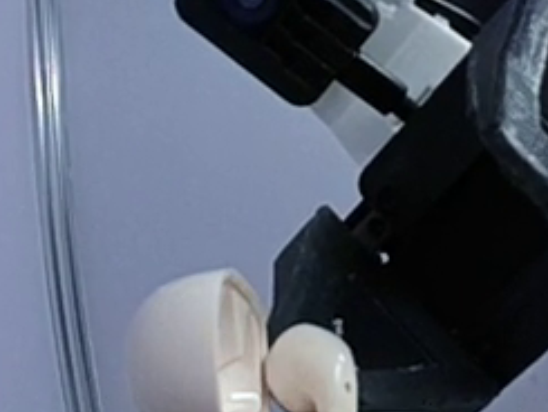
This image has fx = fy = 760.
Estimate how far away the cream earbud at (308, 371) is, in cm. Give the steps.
Actual size ≈ 1.2 cm
Endpoints: (265, 371), (354, 371)
Size in the image = 354 - 265 = 89 px
Depth = focal length × actual size / size in the image = 760 × 1.2 / 89 = 10.2 cm
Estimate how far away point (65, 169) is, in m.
0.886
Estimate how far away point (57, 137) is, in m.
0.885
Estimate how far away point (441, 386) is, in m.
0.177
